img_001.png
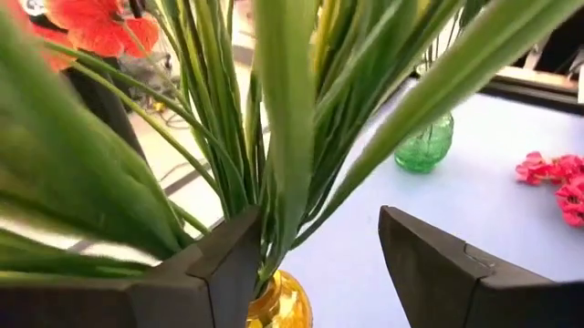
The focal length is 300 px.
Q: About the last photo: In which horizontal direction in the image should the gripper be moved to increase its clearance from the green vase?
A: left
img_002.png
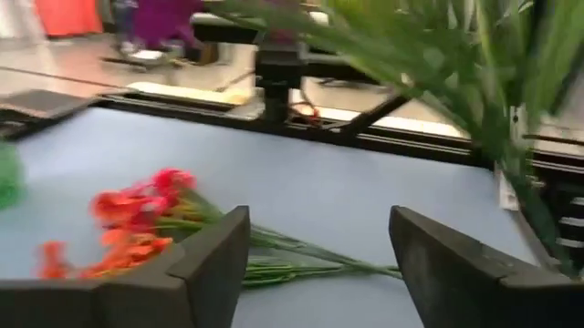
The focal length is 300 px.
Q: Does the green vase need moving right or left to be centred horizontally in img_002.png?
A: right
